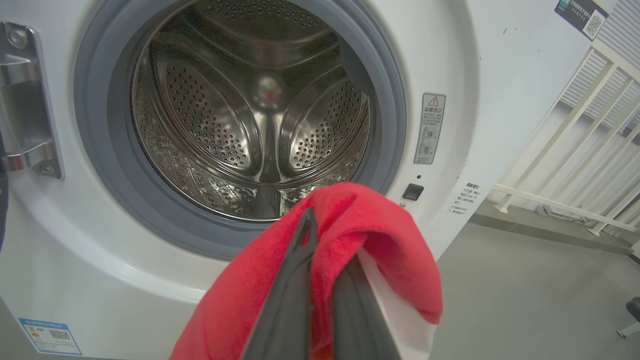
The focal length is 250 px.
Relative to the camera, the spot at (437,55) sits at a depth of 0.219 meters.
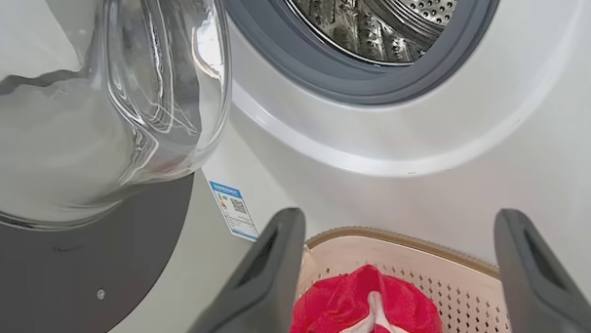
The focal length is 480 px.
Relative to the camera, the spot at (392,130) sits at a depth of 0.480 meters.
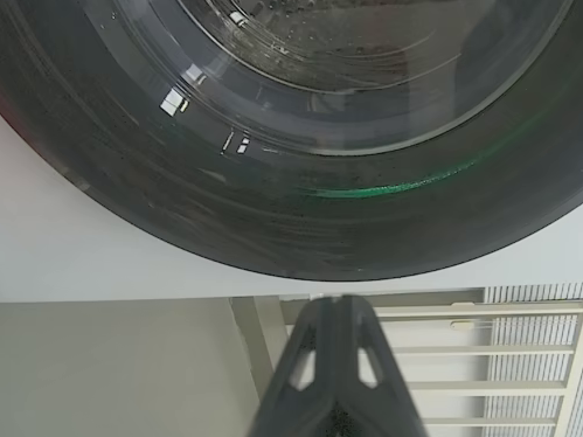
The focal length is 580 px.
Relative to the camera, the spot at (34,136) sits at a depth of 0.380 meters.
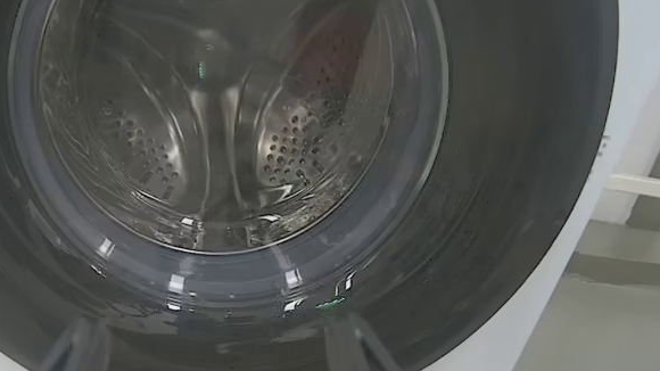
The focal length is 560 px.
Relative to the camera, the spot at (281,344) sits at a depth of 0.416 meters.
